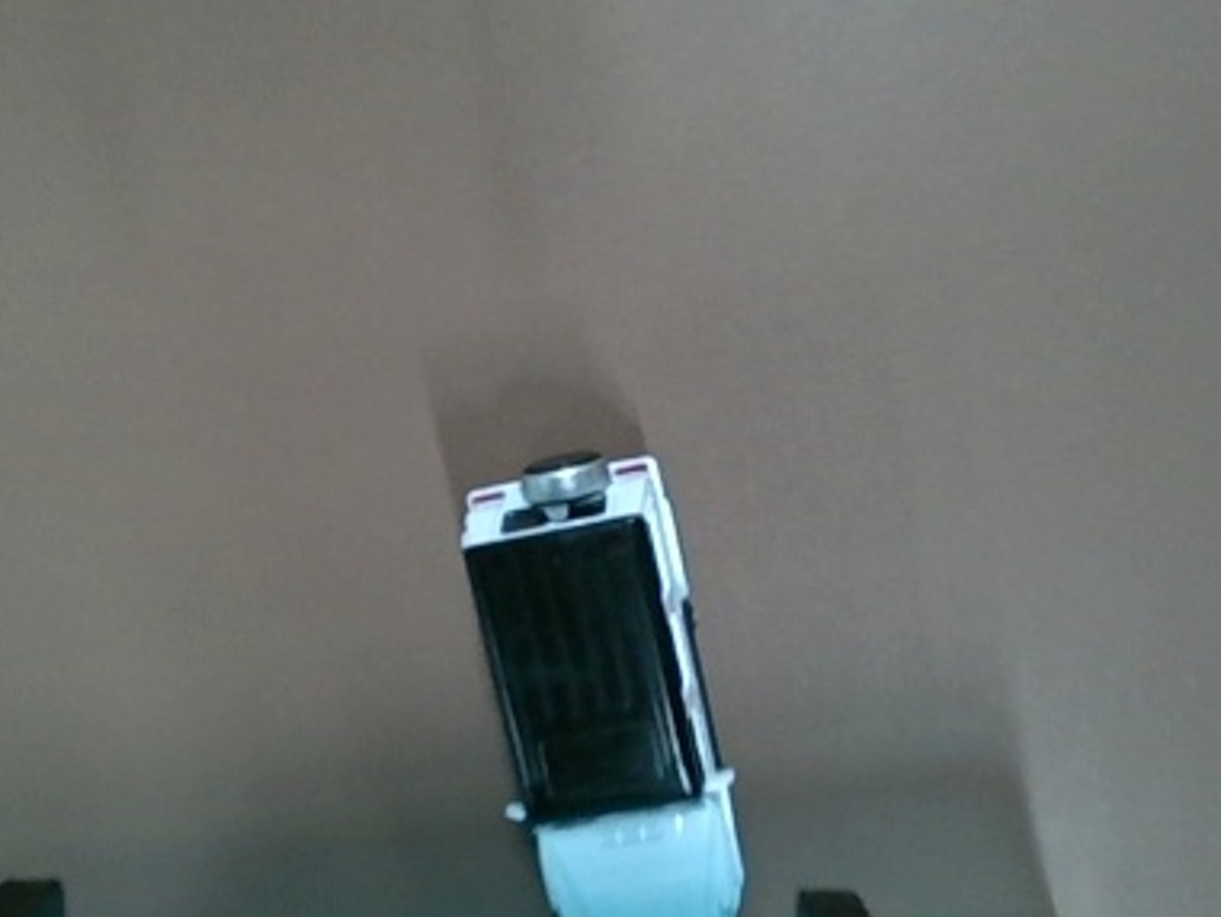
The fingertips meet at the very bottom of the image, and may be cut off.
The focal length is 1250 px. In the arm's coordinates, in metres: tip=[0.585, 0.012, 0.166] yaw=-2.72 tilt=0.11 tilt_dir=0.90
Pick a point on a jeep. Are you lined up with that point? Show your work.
Jeep: at (604, 703)
Spot straight below the gripper: (526, 629)
Gap right in the image ≈ 0.017 m
Gap up in the image ≈ -0.018 m
Image right, in the arm's axes = (cos(yaw), sin(yaw)) = (cos(-2.72), sin(-2.72)) = (-0.912, -0.409)
Image up, in the arm's axes = (-sin(yaw), cos(yaw)) = (0.409, -0.912)
Move = gap right × image right + gap up × image up = 0.017 × (-0.912, -0.409) + (-0.018) × (0.409, -0.912) = (-0.023, 0.009) m
Goal = tip + move = (0.585, 0.012) + (-0.023, 0.009) = (0.562, 0.021) m
Distance to move = √((-0.023)² + 0.009²) = 0.025 m
Lined up (within 0.02 m)? 0.025 ≥ 0.02, so no
